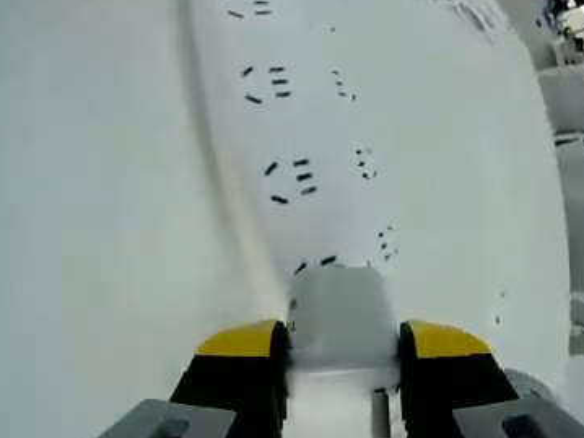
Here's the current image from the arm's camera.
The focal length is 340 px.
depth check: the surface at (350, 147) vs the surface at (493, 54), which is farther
The surface at (493, 54).
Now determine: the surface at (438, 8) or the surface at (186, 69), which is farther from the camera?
The surface at (438, 8).
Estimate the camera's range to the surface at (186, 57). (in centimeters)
15.5 cm.
